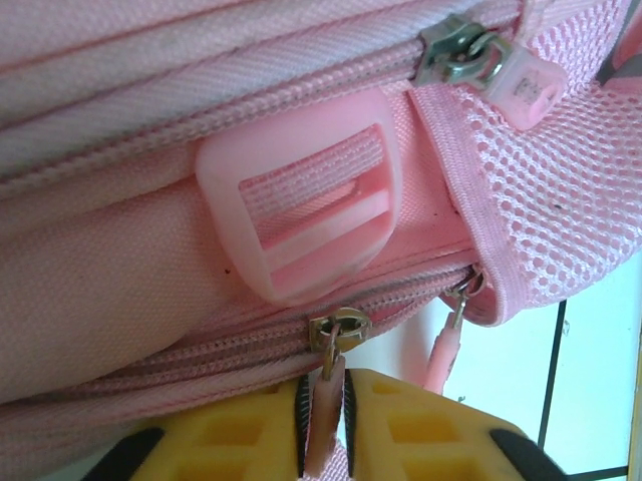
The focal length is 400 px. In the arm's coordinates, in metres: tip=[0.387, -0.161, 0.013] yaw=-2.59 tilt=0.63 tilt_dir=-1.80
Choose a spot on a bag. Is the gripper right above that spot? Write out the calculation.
Bag: pixel (171, 268)
Where the gripper would land: (325, 387)
Offset right in the image ≈ -0.035 m
Offset up in the image ≈ 0.031 m
Image right, in the arm's axes = (cos(yaw), sin(yaw)) = (cos(-2.59), sin(-2.59)) = (-0.852, -0.524)
Image up, in the arm's axes = (-sin(yaw), cos(yaw)) = (0.524, -0.852)
Move = offset right * image right + offset up * image up = -0.035 * (-0.852, -0.524) + 0.031 * (0.524, -0.852) = (0.046, -0.008) m
New position = tip + move = (0.387, -0.161) + (0.046, -0.008) = (0.433, -0.169) m
Distance to move = sqrt(0.046^2 + (-0.008)^2) = 0.047 m
Lined up (within 0.02 m)? 0.047 >= 0.02, so no
